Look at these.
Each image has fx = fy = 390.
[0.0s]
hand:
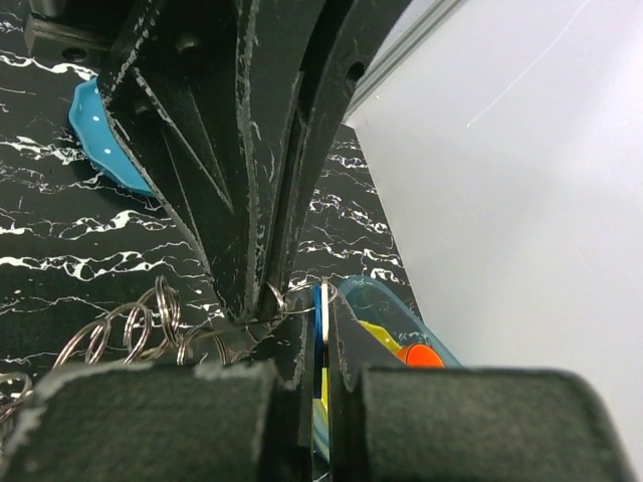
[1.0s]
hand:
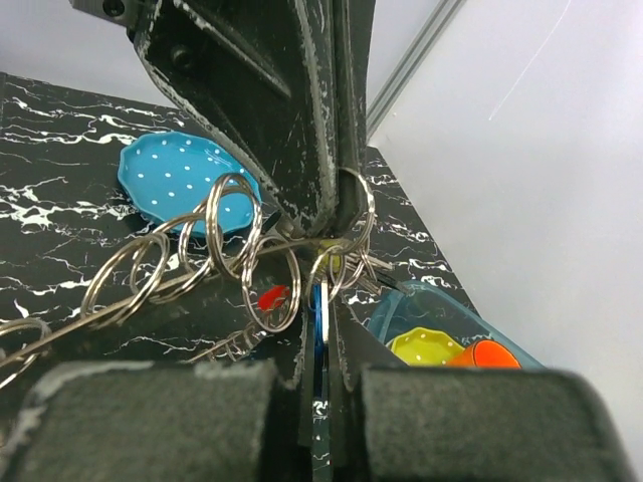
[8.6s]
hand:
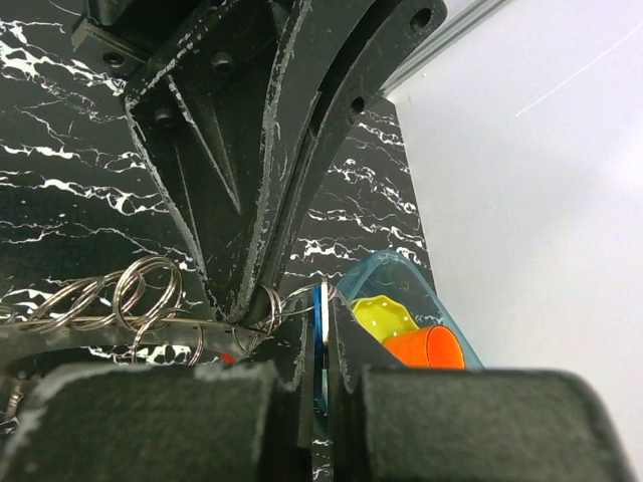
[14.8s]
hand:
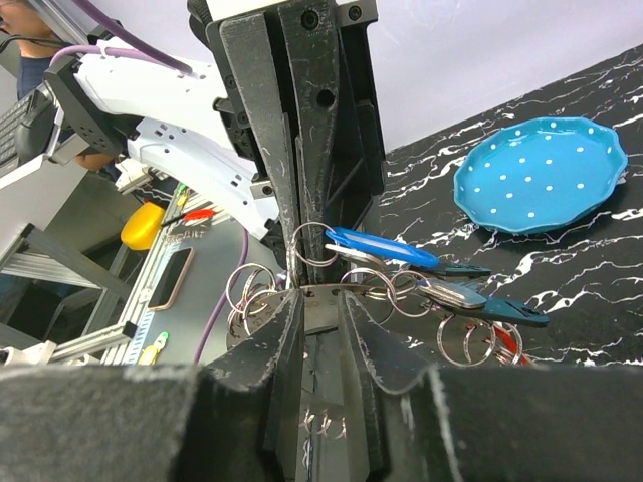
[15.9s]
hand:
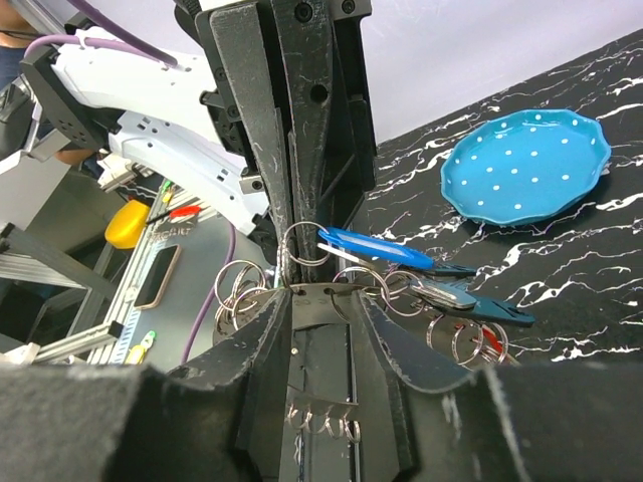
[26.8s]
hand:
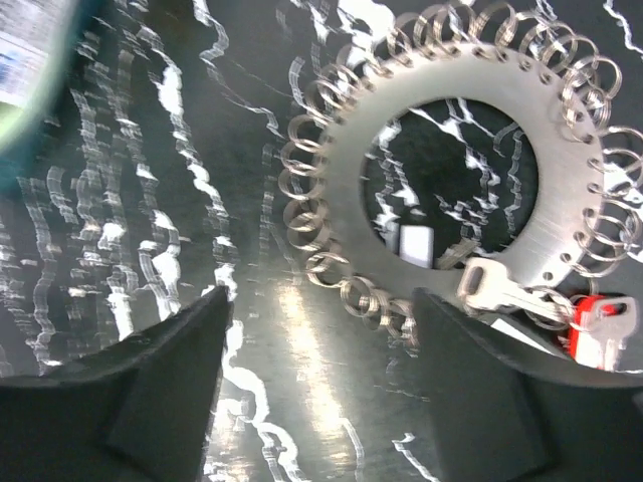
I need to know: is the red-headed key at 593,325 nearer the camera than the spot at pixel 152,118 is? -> Yes.
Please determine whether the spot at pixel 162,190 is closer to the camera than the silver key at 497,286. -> No.
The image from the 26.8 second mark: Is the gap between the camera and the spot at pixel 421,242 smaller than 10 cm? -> No.
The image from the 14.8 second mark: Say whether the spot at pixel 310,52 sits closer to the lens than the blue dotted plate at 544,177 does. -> Yes.
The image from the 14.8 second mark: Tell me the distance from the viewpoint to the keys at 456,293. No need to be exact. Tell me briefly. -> Its depth is about 15 cm.
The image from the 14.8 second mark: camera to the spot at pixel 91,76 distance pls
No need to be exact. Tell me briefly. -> Around 37 cm.
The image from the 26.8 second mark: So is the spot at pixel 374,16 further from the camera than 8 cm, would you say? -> Yes.
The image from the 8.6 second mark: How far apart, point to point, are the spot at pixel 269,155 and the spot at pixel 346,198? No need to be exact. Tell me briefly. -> Roughly 55 cm.
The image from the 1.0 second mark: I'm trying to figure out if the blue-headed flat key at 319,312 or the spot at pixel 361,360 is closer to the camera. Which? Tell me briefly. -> The spot at pixel 361,360 is closer.
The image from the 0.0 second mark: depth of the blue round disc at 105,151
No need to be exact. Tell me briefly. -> Approximately 47 cm.
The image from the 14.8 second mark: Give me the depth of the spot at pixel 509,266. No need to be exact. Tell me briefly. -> Around 46 cm.
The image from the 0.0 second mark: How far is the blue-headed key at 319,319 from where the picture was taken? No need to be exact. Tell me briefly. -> Around 11 cm.
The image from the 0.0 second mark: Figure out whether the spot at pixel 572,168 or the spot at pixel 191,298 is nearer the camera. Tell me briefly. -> The spot at pixel 191,298 is closer.
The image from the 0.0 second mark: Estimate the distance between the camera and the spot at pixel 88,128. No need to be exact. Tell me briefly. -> Maybe 47 cm.
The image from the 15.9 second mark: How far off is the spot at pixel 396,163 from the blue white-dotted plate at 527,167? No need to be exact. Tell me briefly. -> Roughly 21 cm in a straight line.
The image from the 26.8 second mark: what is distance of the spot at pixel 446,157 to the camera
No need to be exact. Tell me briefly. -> The spot at pixel 446,157 sits about 20 cm away.
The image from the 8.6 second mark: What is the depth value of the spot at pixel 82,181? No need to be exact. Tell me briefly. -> 38 cm, roughly.
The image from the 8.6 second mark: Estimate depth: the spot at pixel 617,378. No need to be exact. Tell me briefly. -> Depth: 54 cm.
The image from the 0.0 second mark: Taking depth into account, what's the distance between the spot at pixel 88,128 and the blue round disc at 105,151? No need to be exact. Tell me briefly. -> approx 3 cm
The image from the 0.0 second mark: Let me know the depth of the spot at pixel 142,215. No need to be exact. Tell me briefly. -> I'd estimate 47 cm.
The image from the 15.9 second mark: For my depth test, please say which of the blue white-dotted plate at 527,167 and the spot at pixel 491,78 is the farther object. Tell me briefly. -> The spot at pixel 491,78 is more distant.
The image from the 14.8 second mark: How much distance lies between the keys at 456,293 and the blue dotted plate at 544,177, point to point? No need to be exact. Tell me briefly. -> 43 cm or so.
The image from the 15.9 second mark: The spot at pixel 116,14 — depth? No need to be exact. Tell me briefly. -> Its depth is about 66 cm.
